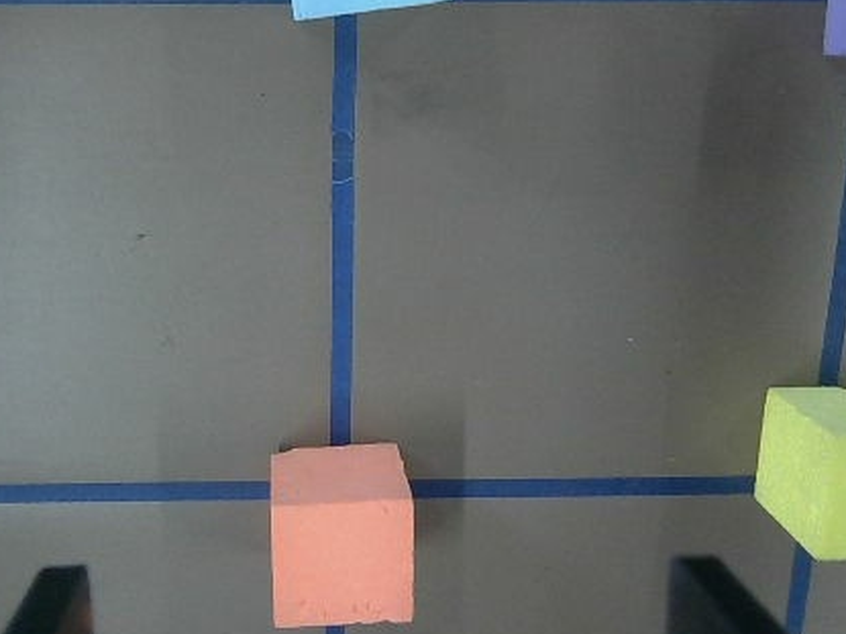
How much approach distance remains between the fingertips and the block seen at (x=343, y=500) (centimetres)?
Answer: Approx. 23.3 cm.
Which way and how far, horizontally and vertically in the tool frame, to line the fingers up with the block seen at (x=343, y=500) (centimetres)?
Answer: 0.4 cm right, 7.8 cm down.
